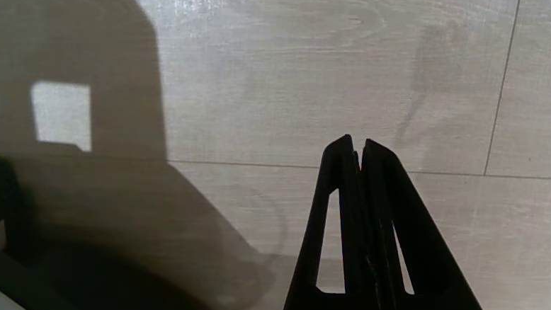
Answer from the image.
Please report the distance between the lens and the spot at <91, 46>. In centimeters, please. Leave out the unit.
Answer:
42.7
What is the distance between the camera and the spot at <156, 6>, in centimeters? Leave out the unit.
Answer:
40.8
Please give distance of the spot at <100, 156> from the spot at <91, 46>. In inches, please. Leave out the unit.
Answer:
4.1
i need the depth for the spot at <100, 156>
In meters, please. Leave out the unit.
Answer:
0.464
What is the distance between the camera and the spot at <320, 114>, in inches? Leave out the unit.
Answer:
16.7
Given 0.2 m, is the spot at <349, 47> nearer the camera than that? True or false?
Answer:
False
